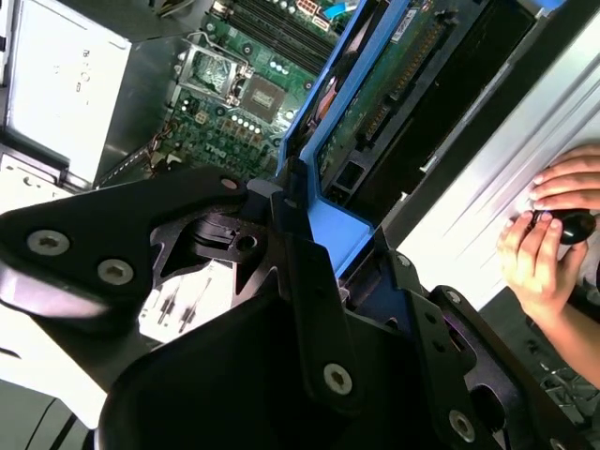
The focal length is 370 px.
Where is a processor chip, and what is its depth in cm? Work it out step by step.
Position in the image: (263, 98)
Endpoints: (246, 90), (280, 107)
Apparent size = sqrt((280 - 246)^2 + (107 - 90)^2) = 38 px
Actual size: about 4.1 cm
Depth = focal length * actual size / apparent size = 370 * 4.1 / 38 = 39.9 cm
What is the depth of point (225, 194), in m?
0.106
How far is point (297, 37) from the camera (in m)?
0.378
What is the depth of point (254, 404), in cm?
6.2
